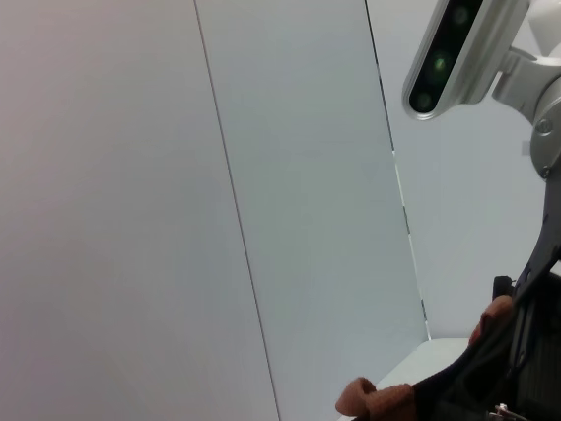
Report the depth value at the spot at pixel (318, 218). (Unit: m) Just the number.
0.795
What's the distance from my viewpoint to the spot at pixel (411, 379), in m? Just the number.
0.846
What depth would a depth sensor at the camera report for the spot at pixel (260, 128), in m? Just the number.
0.721
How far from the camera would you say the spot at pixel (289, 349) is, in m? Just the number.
0.719
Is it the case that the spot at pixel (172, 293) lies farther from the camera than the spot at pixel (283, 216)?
No
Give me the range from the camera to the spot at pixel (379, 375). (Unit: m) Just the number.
0.869
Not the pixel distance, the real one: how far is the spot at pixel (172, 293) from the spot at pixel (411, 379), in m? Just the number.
0.419
